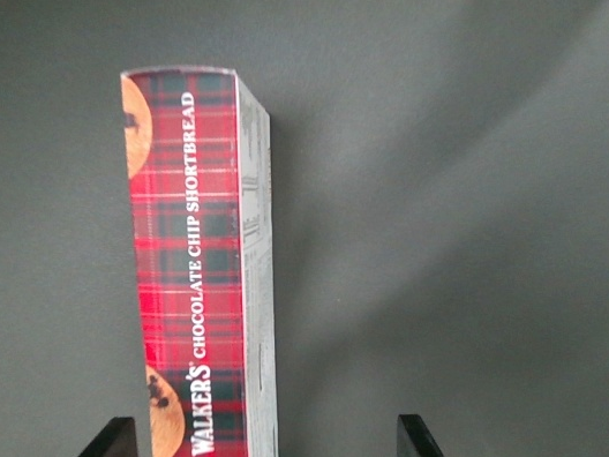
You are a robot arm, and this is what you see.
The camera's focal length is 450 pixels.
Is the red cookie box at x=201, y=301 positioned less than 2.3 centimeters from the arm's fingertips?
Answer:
no
